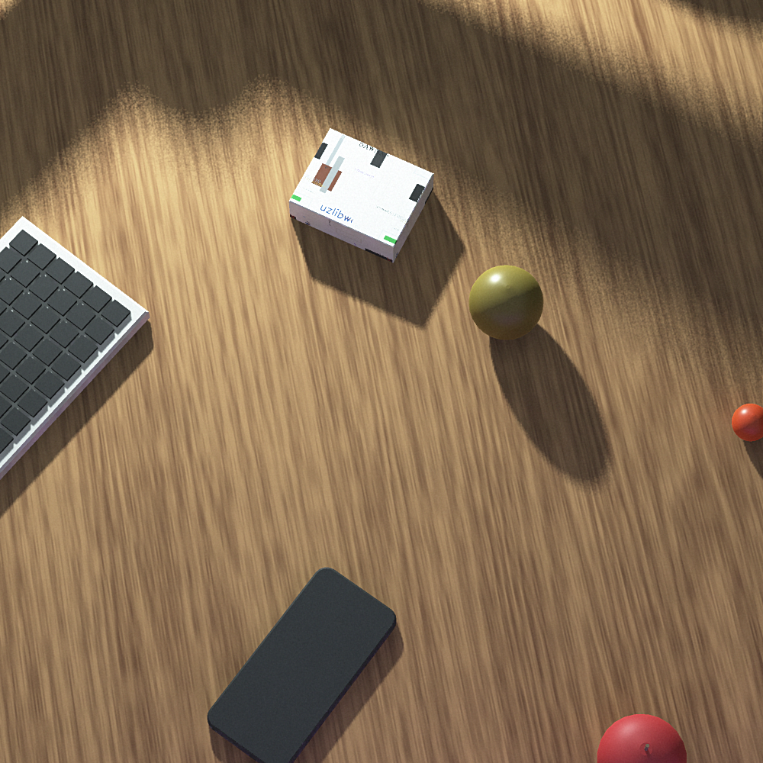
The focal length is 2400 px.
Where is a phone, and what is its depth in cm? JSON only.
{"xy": [301, 668], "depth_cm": 173.6}
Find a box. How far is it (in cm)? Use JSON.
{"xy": [361, 195], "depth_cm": 185.9}
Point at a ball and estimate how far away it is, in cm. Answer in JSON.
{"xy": [506, 302], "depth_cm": 179.6}
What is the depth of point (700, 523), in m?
1.787
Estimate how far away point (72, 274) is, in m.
1.850
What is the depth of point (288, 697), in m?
1.728
